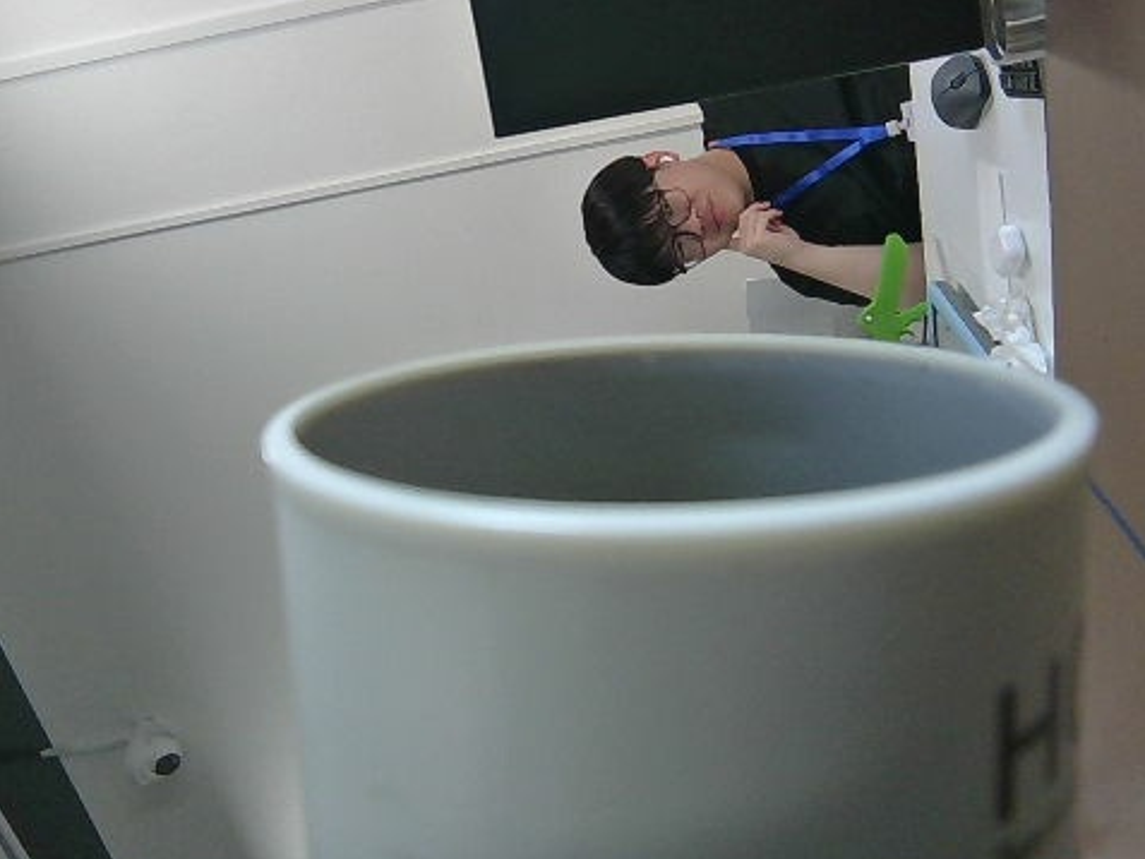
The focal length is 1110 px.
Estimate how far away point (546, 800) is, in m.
0.09
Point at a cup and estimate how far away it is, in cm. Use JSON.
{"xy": [651, 605], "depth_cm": 8.5}
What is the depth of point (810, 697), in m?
0.09
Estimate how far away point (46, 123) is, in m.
2.62
